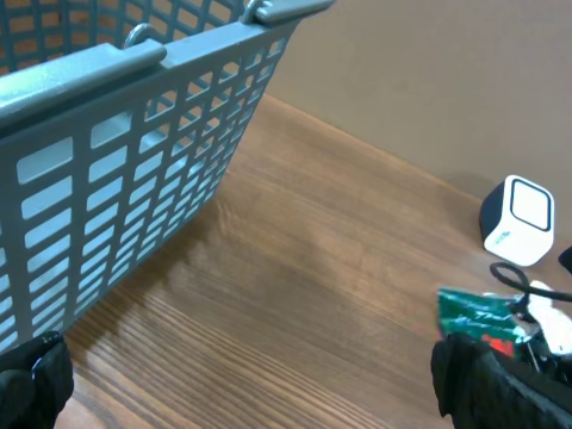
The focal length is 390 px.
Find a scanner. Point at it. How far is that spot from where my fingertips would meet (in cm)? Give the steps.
Where the fingertips would meet: at (253, 353), depth: about 9.5 cm
Scanner: at (521, 221), depth: about 59.6 cm
Ahead = object depth - fingertip depth = 59.6 - 9.5 = 50.1 cm
Right of the fingertips: about 41.3 cm
Down from the fingertips: about -2.6 cm
Distance = sqrt(ahead^2 + right^2 + down^2) = sqrt(50.1^2 + 41.3^2 + (-2.6)^2) = 65.0 cm
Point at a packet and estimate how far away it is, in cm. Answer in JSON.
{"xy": [478, 316], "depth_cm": 45.1}
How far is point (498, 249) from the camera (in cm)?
62.1
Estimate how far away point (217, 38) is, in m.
0.198
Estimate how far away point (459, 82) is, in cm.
63.1
